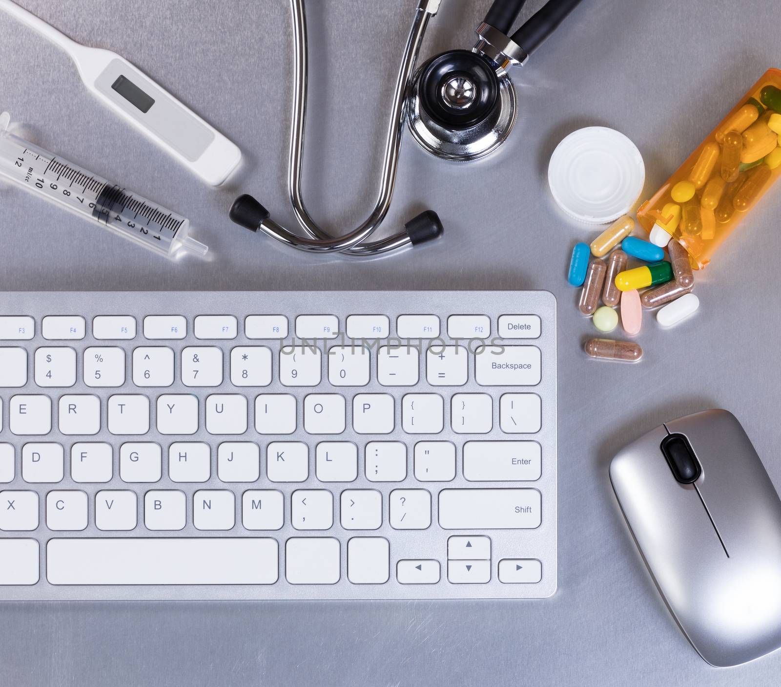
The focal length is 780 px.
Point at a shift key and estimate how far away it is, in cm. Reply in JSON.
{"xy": [489, 509], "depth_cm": 28.1}
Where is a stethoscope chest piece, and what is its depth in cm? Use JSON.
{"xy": [461, 106], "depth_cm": 28.4}
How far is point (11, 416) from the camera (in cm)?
28.2
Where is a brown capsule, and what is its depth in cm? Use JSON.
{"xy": [592, 287], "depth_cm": 30.0}
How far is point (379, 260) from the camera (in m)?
0.303
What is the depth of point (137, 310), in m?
0.284
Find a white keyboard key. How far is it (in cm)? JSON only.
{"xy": [163, 560], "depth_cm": 28.0}
